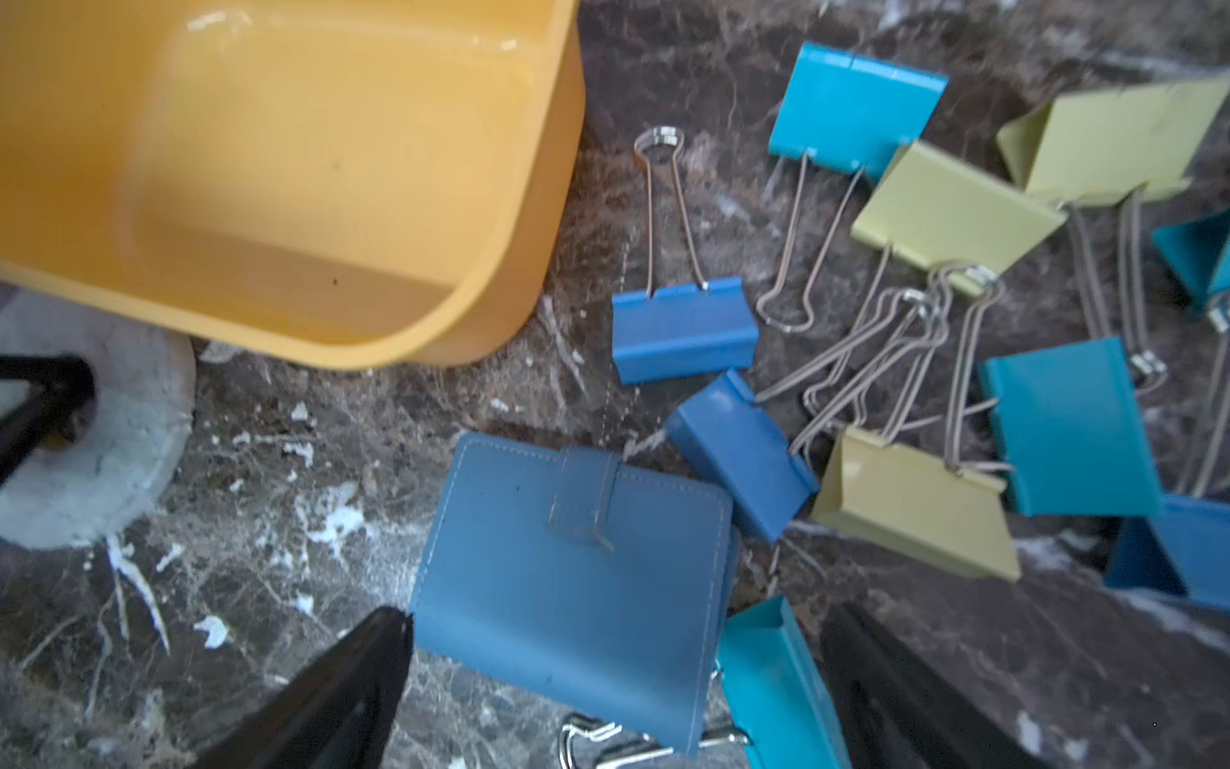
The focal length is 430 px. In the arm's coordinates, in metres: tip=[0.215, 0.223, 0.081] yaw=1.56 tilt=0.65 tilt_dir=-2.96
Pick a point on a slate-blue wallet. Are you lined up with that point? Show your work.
Slate-blue wallet: pixel (573, 565)
Spot straight below the gripper: (633, 579)
Offset right in the image ≈ -0.020 m
Offset up in the image ≈ 0.004 m
Image right, in the arm's axes = (cos(yaw), sin(yaw)) = (cos(1.56), sin(1.56)) = (0.011, 1.000)
Image up, in the arm's axes = (-sin(yaw), cos(yaw)) = (-1.000, 0.011)
Move = offset right × image right + offset up × image up = -0.020 × (0.011, 1.000) + 0.004 × (-1.000, 0.011) = (-0.004, -0.020) m
Goal = tip + move = (0.215, 0.223) + (-0.004, -0.020) = (0.211, 0.203) m
Length of the move = √((-0.004)² + (-0.020)²) = 0.02040 m
Lined up (within 0.02 m)? 0.02040 ≥ 0.02, so no
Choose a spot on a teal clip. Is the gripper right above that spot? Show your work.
Teal clip: pixel (772, 672)
Spot straight below the gripper: (633, 579)
Offset right in the image ≈ 0.043 m
Offset up in the image ≈ -0.027 m
Image right, in the arm's axes = (cos(yaw), sin(yaw)) = (cos(1.56), sin(1.56)) = (0.011, 1.000)
Image up, in the arm's axes = (-sin(yaw), cos(yaw)) = (-1.000, 0.011)
Move = offset right × image right + offset up × image up = 0.043 × (0.011, 1.000) + (-0.027) × (-1.000, 0.011) = (0.027, 0.043) m
Goal = tip + move = (0.215, 0.223) + (0.027, 0.043) = (0.242, 0.266) m
Length of the move = √(0.027² + 0.043²) = 0.051 m
Lined up (within 0.02 m)? 0.051 ≥ 0.02, so no
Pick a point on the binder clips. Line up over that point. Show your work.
Binder clips: pixel (933, 499)
Spot straight below the gripper: (633, 579)
Offset right in the image ≈ 0.095 m
Offset up in the image ≈ 0.024 m
Image right, in the arm's axes = (cos(yaw), sin(yaw)) = (cos(1.56), sin(1.56)) = (0.011, 1.000)
Image up, in the arm's axes = (-sin(yaw), cos(yaw)) = (-1.000, 0.011)
Move = offset right × image right + offset up × image up = 0.095 × (0.011, 1.000) + 0.024 × (-1.000, 0.011) = (-0.023, 0.095) m
Goal = tip + move = (0.215, 0.223) + (-0.023, 0.095) = (0.192, 0.318) m
Length of the move = √((-0.023)² + 0.095²) = 0.098 m
Already lined up (within 0.02 m)? 0.098 ≥ 0.02, so no
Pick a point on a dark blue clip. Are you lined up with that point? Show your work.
Dark blue clip: pixel (682, 330)
Spot straight below the gripper: (633, 579)
Offset right in the image ≈ 0.017 m
Offset up in the image ≈ 0.078 m
Image right, in the arm's axes = (cos(yaw), sin(yaw)) = (cos(1.56), sin(1.56)) = (0.011, 1.000)
Image up, in the arm's axes = (-sin(yaw), cos(yaw)) = (-1.000, 0.011)
Move = offset right × image right + offset up × image up = 0.017 × (0.011, 1.000) + 0.078 × (-1.000, 0.011) = (-0.078, 0.018) m
Goal = tip + move = (0.215, 0.223) + (-0.078, 0.018) = (0.137, 0.241) m
Length of the move = √((-0.078)² + 0.018²) = 0.080 m
Lined up (within 0.02 m)? 0.080 ≥ 0.02, so no
